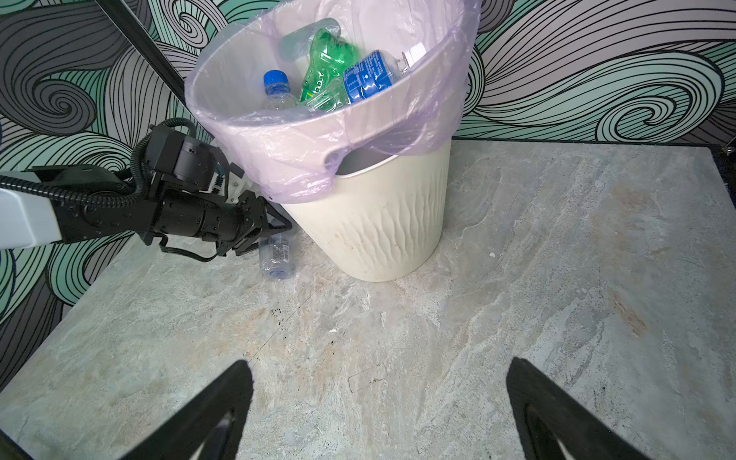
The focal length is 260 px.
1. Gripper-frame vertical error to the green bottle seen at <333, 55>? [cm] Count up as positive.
12.2
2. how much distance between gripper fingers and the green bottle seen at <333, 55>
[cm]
35.5
